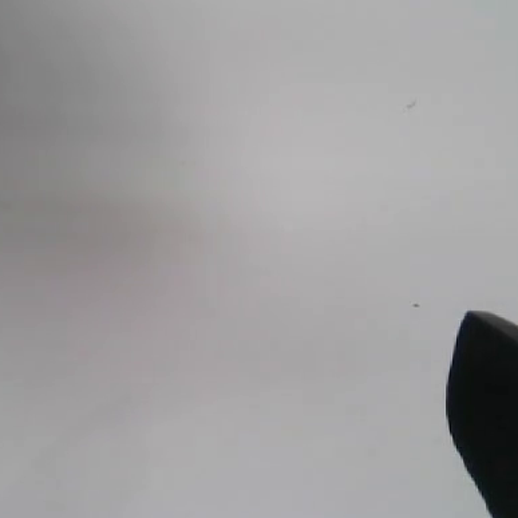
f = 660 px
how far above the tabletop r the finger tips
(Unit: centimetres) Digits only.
6.7
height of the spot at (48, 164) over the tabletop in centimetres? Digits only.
0.0
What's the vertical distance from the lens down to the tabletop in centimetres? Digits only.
18.4
